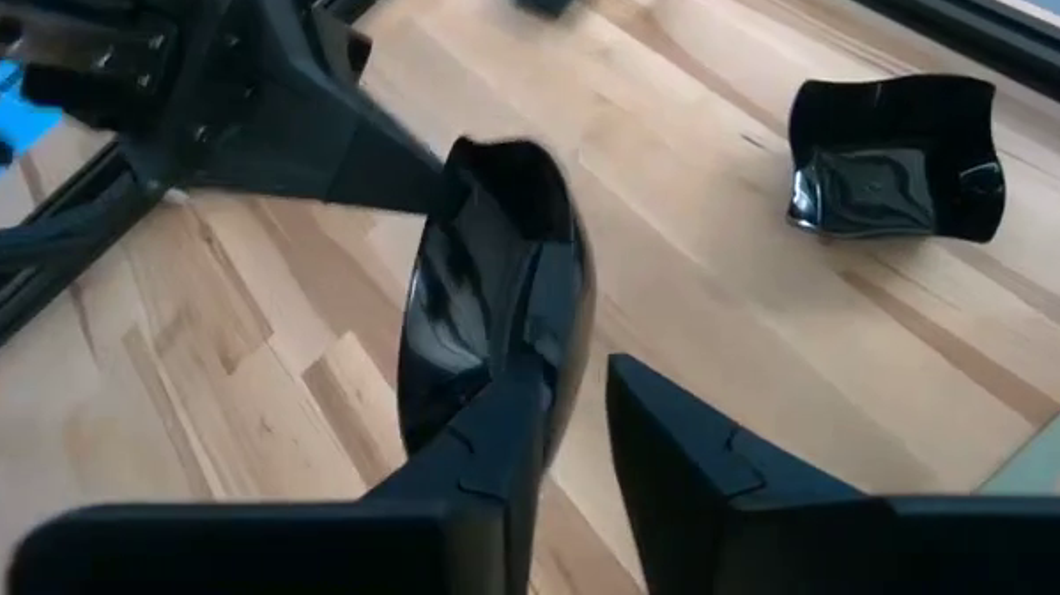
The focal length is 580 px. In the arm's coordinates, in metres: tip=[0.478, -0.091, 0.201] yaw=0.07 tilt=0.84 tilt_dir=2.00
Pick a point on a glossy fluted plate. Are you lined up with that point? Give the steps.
Glossy fluted plate: pixel (898, 169)
Spot straight below the gripper: (696, 468)
Gap right in the picture ≈ 0.120 m
Gap up in the picture ≈ 0.147 m
Picture right, in the arm's axes = (cos(yaw), sin(yaw)) = (cos(0.07), sin(0.07)) = (0.998, 0.070)
Picture up, in the arm's axes = (-sin(yaw), cos(yaw)) = (-0.070, 0.998)
Move = gap right * picture right + gap up * picture up = 0.120 * (0.998, 0.070) + 0.147 * (-0.070, 0.998) = (0.109, 0.155) m
New position = tip + move = (0.478, -0.091) + (0.109, 0.155) = (0.587, 0.064) m
Length of the move = sqrt(0.109^2 + 0.155^2) = 0.189 m
Lined up (within 0.02 m)? 0.189 >= 0.02, so no
